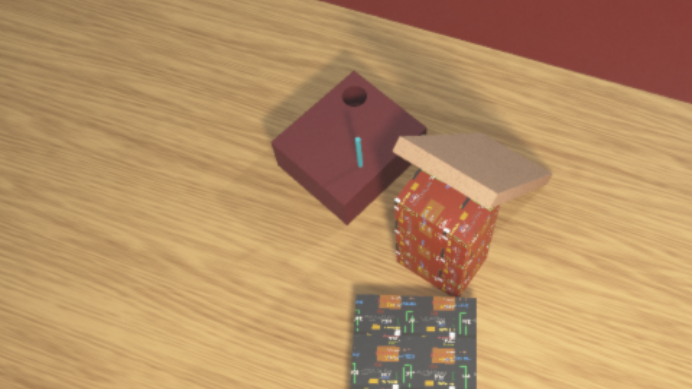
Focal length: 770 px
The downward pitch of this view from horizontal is 63 deg.
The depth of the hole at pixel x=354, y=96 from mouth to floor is 3.2 centimetres.
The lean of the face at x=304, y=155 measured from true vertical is 90 deg.
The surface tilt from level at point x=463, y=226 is 0 deg.
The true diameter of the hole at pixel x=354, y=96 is 2.7 centimetres.
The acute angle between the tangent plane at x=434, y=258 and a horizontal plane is 90 deg.
